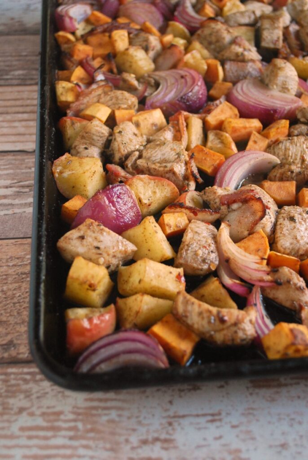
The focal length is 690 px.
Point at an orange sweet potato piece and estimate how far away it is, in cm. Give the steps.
Position in the image: (174, 338)
Edges: (158, 321), (191, 356)
Apparent size = √((191 - 158)² + (356 - 321)²) = 48 px
True size ≈ 2.8 cm
Depth = focal length × true size / apparent size = 690 × 2.8 / 48 = 40.2 cm
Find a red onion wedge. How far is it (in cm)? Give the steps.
Position in the image: (122, 352)
Edges: (78, 360), (161, 348)
Apparent size = √((161 - 78)² + (360 - 348)²) = 84 px
True size ≈ 4.8 cm
Depth = focal length × true size / apparent size = 690 × 4.8 / 84 = 39.4 cm
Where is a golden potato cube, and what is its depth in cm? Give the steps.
Position in the image: (151, 280)
Edges: (117, 277), (185, 281)
Apparent size = √((185 - 117)² + (281 - 277)²) = 68 px
True size ≈ 4.3 cm
Depth = focal length × true size / apparent size = 690 × 4.3 / 68 = 43.6 cm
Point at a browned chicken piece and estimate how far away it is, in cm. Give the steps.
Position in the image: (215, 321)
Edges: (172, 307), (255, 333)
Apparent size = √((255 - 172)² + (333 - 307)²) = 87 px
True size ≈ 5.2 cm
Depth = focal length × true size / apparent size = 690 × 5.2 / 87 = 41.2 cm
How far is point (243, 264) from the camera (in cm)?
45.0
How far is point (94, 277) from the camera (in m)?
0.43
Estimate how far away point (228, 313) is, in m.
0.41
